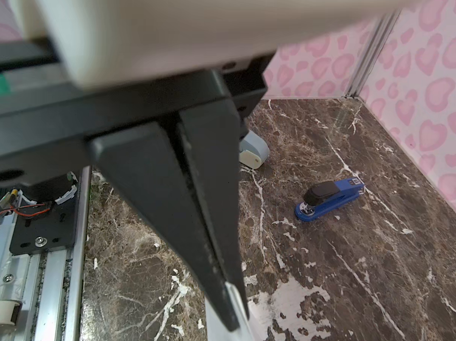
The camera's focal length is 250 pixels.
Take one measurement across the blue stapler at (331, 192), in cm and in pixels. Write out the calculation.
Actual size ≈ 14.6 cm
Endpoints: (294, 211), (360, 179)
Size in the image = sqrt((360 - 294)^2 + (211 - 179)^2) = 73 px
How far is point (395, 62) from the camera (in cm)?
69.8
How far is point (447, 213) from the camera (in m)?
0.55
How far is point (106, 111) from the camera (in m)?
0.07
